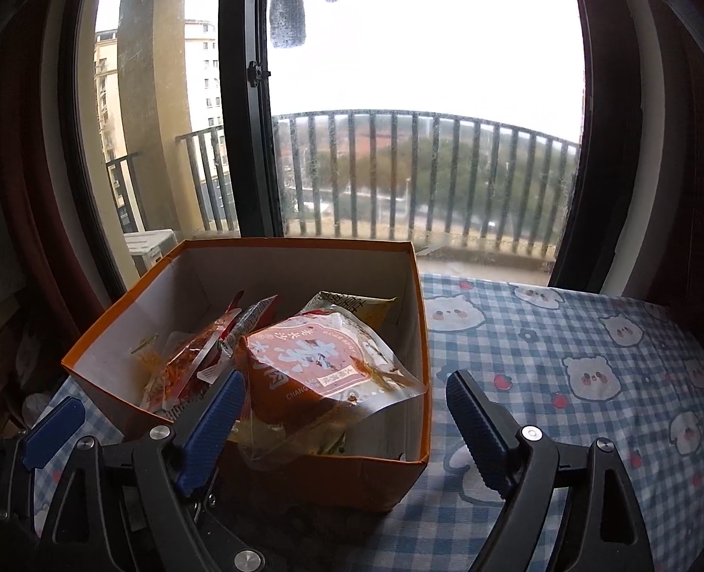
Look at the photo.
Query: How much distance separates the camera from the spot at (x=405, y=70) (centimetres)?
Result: about 46.2 cm
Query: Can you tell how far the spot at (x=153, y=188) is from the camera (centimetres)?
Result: about 195.6 cm
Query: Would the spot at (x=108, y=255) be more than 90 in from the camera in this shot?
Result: no
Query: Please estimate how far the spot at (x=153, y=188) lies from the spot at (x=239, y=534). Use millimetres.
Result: about 2633 mm
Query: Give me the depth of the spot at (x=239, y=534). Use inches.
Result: about 6.0 in
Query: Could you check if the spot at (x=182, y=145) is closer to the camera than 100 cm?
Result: no
